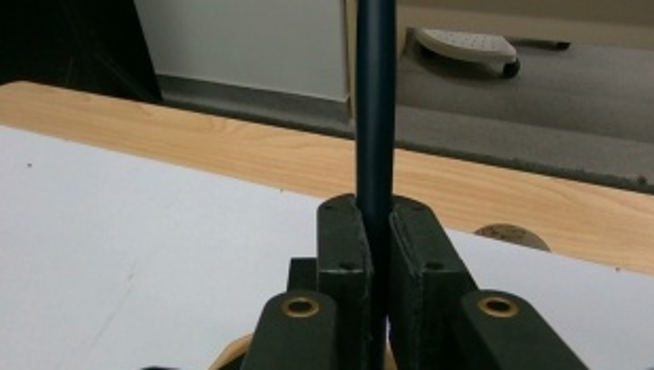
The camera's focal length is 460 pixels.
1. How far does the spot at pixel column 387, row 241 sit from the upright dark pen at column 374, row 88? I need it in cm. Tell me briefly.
Roughly 3 cm.
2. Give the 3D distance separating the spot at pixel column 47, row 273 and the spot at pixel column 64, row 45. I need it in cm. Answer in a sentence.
It comes to 120 cm.
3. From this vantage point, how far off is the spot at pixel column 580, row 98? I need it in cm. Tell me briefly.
Roughly 157 cm.
